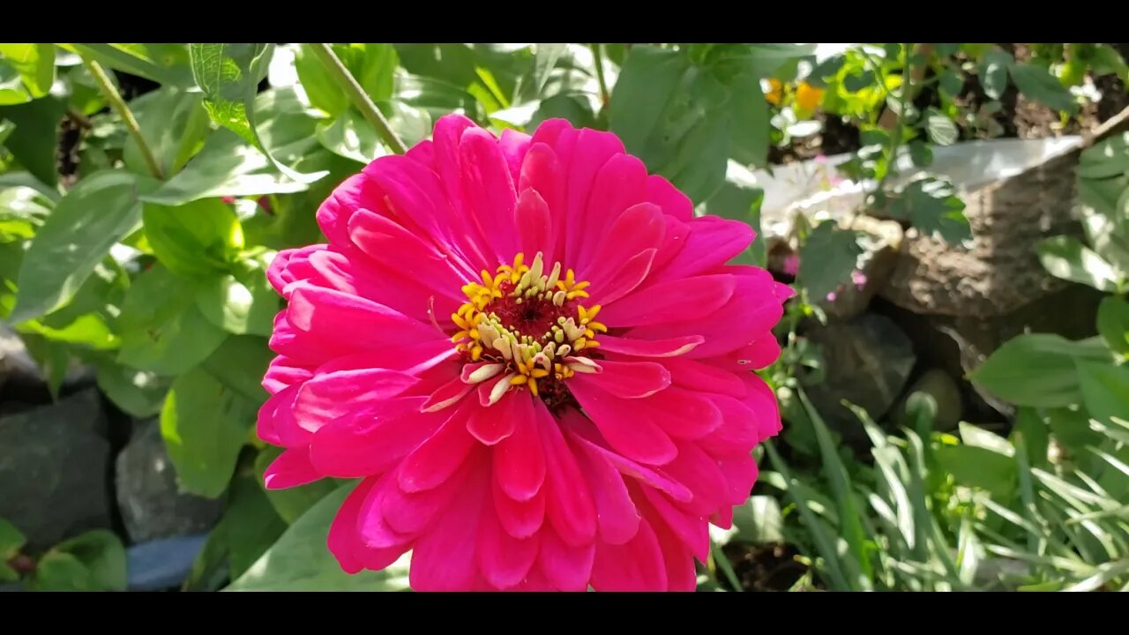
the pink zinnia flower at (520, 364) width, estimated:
3.9 inches
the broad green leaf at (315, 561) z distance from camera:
9.9 inches
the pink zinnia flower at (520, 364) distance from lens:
8.5 inches
